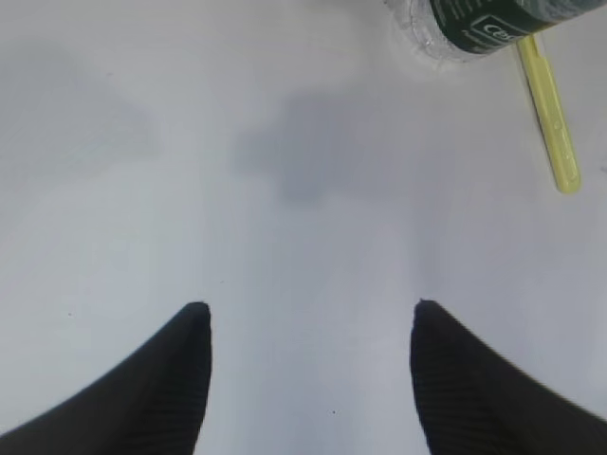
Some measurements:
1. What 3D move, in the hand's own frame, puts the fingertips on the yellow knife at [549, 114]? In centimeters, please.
right 14.8 cm / up 2.5 cm / forward 19.2 cm
